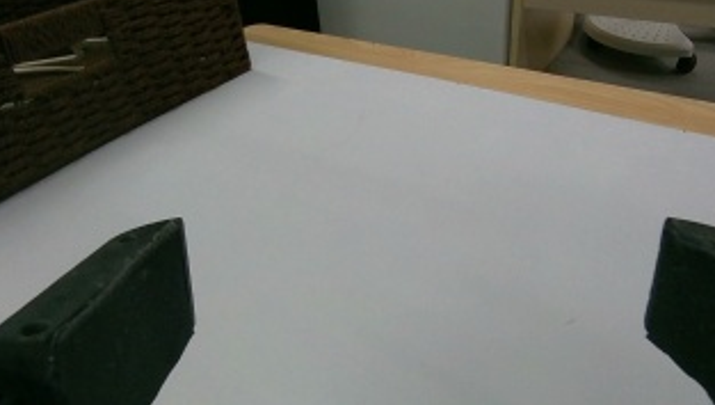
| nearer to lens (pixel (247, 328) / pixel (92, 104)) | pixel (247, 328) |
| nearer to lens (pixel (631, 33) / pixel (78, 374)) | pixel (78, 374) |
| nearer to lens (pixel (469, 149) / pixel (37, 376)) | pixel (37, 376) |
